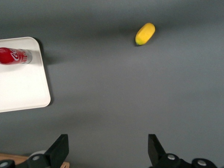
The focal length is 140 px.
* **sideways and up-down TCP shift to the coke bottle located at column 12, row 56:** left by 0.299 m, then up by 0.115 m
